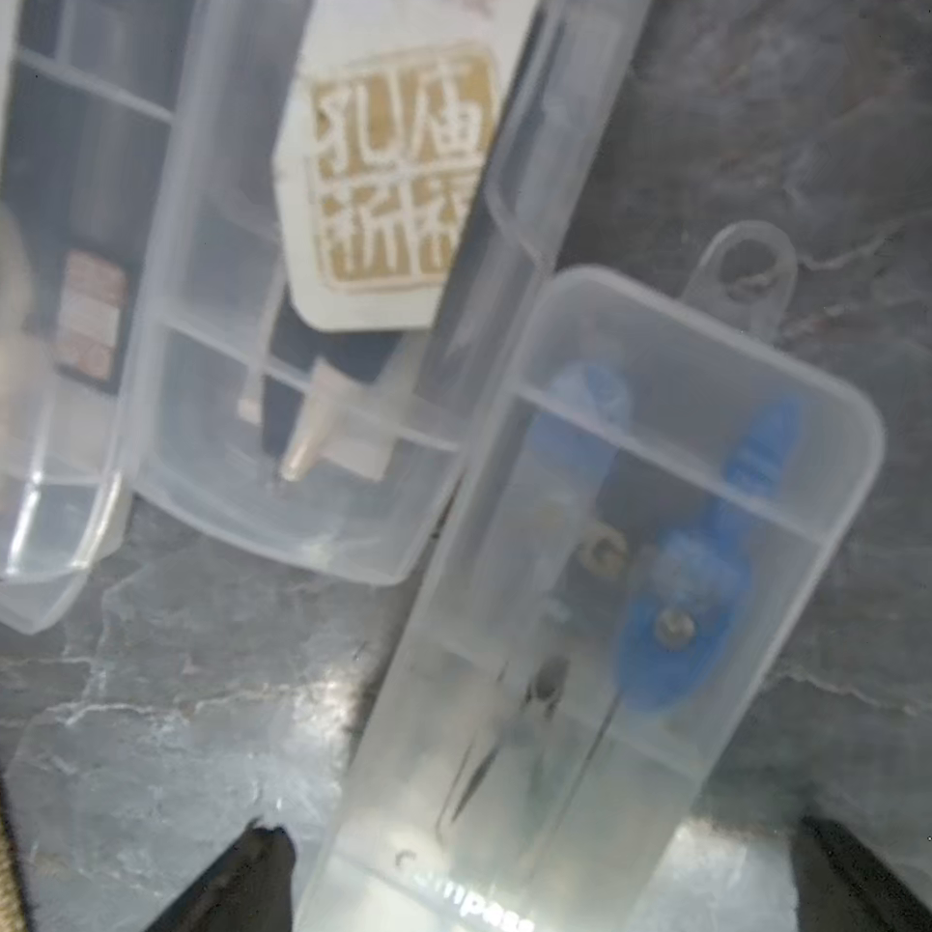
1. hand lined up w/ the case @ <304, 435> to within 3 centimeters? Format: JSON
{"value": false}
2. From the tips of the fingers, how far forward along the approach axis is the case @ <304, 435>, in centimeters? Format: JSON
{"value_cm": 1.6}
